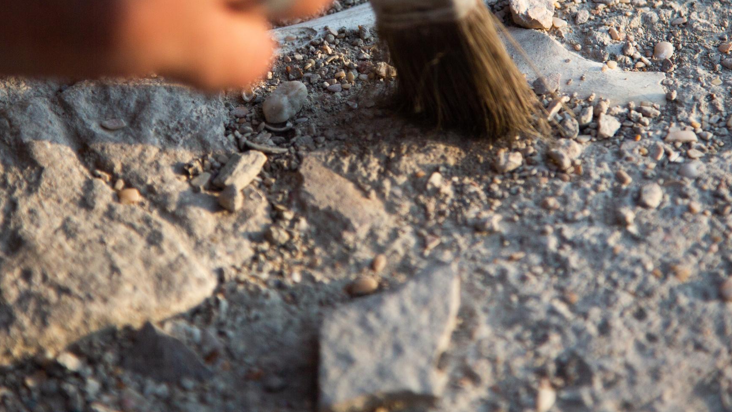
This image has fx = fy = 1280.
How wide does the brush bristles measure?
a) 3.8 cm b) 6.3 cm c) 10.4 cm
a) 3.8 cm
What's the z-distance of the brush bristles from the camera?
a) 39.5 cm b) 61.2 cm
a) 39.5 cm
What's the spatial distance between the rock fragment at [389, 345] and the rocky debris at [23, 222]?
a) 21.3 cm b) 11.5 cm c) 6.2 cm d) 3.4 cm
b) 11.5 cm
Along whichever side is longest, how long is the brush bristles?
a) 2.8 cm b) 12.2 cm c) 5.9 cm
c) 5.9 cm
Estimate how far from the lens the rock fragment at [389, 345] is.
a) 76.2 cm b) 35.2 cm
b) 35.2 cm
